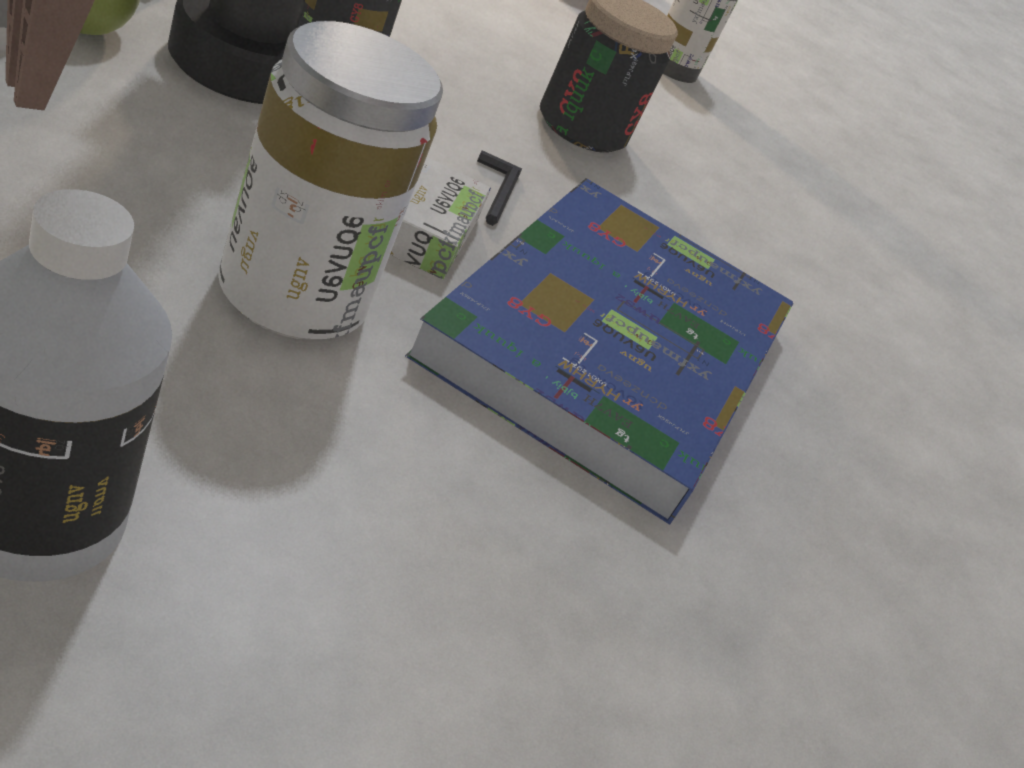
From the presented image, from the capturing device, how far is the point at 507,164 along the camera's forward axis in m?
0.78

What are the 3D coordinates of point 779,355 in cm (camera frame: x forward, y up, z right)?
(74.3, 1.9, 17.6)

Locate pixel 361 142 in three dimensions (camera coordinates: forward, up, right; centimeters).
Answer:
(49.7, 10.7, -6.6)

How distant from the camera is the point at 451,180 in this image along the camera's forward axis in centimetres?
70.0

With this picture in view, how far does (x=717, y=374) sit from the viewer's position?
646 millimetres

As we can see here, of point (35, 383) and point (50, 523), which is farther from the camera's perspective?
point (50, 523)

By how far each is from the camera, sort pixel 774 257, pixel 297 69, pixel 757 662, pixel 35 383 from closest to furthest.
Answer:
pixel 35 383 < pixel 297 69 < pixel 757 662 < pixel 774 257

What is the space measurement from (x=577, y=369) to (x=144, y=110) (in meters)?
0.31

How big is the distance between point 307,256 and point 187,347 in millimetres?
72

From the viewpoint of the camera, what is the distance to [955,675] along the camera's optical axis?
1.869 feet

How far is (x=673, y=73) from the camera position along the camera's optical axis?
1.05 m

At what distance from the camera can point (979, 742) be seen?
54.0cm

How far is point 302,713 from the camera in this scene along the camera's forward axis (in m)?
0.42

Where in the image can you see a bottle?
(74,386)

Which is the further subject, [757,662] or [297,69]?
[757,662]

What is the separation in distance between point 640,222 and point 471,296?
18.6 cm

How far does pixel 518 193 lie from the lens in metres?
0.78

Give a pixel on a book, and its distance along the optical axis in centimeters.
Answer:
(608,343), 62.7 centimeters

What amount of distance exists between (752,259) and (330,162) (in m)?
0.42
